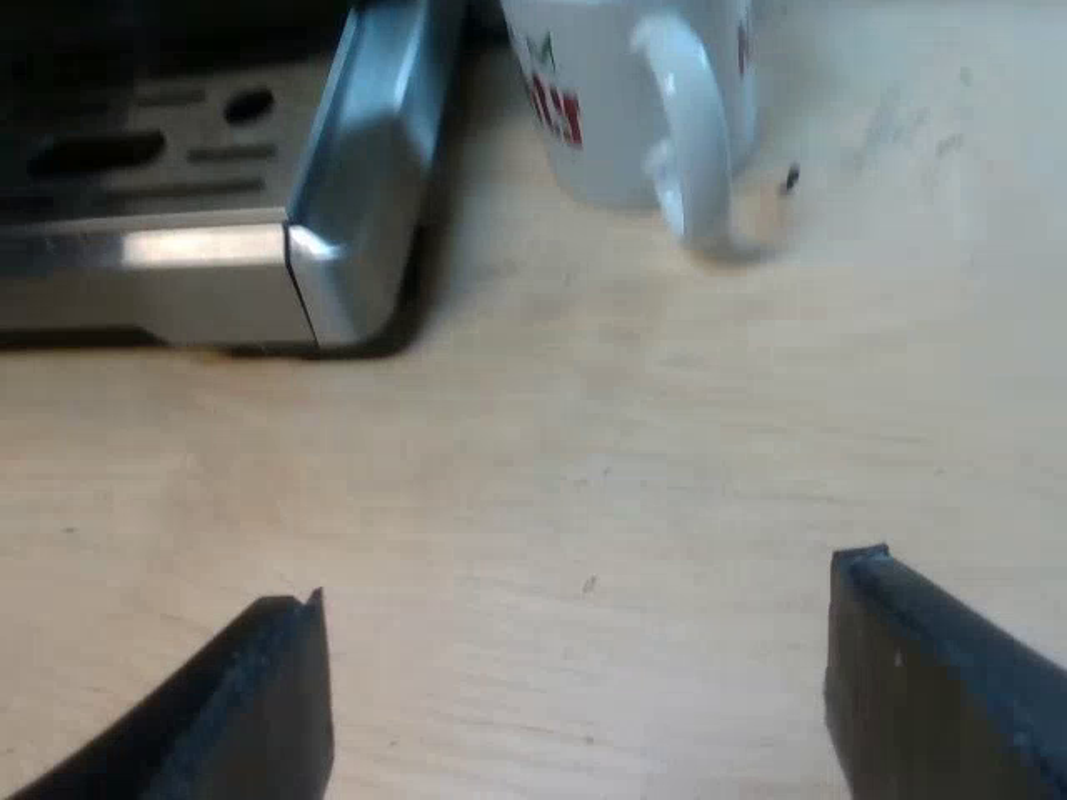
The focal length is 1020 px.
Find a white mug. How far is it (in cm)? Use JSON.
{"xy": [626, 92], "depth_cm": 32.5}
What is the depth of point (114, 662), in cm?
32.1
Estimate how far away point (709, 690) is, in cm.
27.7
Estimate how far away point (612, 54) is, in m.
0.31
